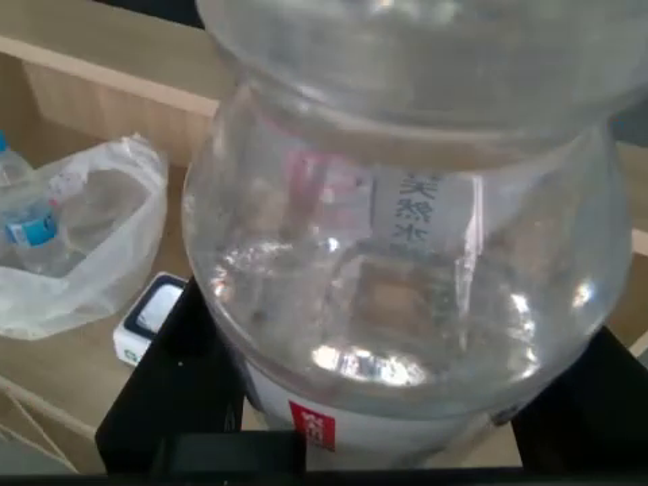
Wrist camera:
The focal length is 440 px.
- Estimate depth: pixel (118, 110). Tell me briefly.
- About 0.82 metres from the camera.
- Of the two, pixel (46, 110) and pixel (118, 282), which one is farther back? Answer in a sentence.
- Pixel (46, 110) is the farther one.
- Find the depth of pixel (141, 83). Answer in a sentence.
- It's about 0.58 metres away.
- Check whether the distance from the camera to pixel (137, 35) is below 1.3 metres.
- yes
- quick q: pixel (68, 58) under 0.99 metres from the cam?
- yes
